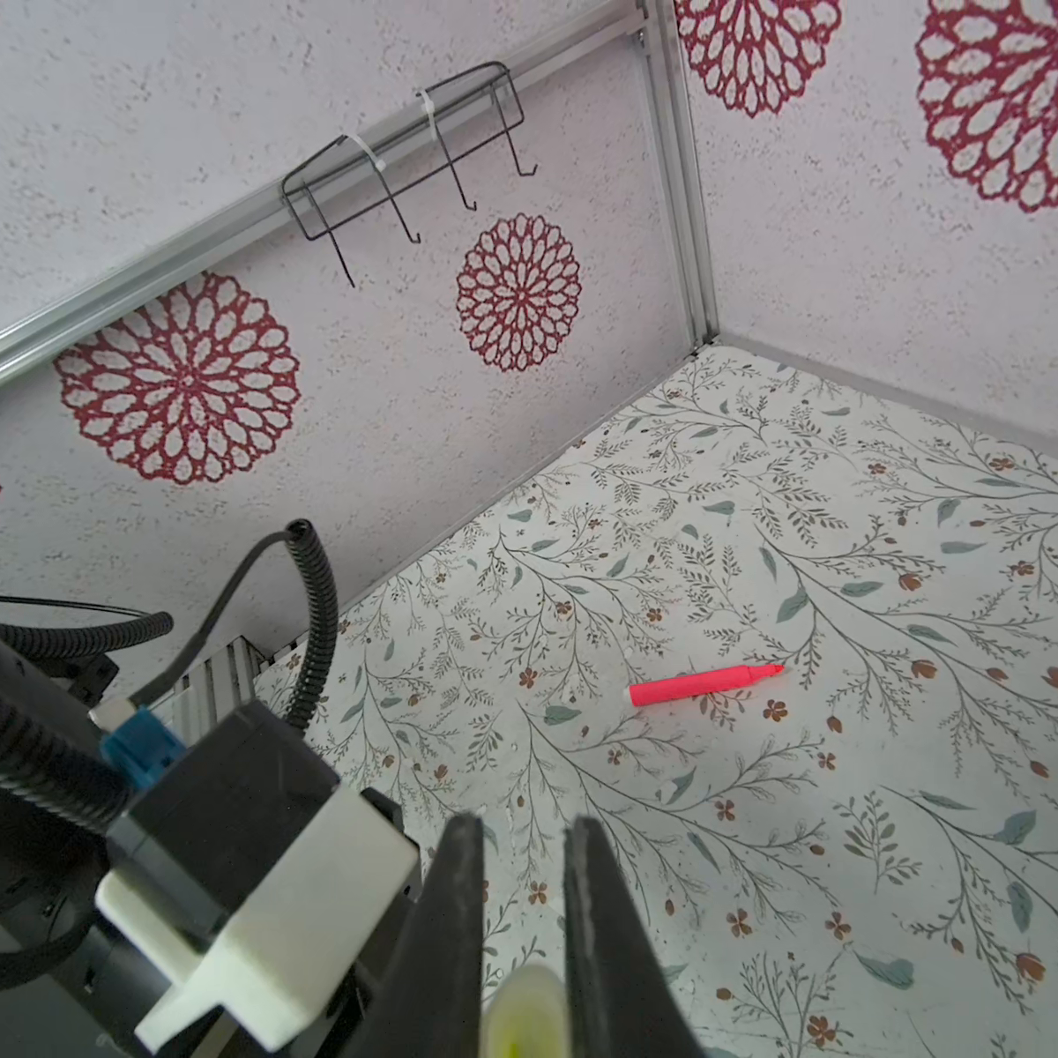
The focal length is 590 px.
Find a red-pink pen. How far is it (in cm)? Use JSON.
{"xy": [705, 685], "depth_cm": 46.1}
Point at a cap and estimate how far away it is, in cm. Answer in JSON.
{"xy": [525, 1011], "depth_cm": 5.9}
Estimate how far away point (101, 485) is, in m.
0.587
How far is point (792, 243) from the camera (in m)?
0.665
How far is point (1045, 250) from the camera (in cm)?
46.6
